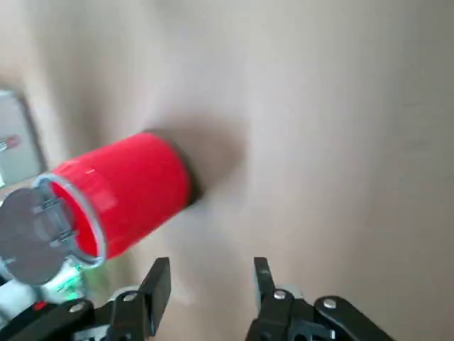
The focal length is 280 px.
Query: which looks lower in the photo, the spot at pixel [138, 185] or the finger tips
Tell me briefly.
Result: The finger tips are lower in the photo.
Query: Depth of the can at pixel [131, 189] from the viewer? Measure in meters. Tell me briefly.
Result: Roughly 0.430 m.
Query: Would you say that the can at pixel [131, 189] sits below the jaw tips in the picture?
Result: No.
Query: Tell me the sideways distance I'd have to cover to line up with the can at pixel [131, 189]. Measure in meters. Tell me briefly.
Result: 0.143 m to the left, roughly.
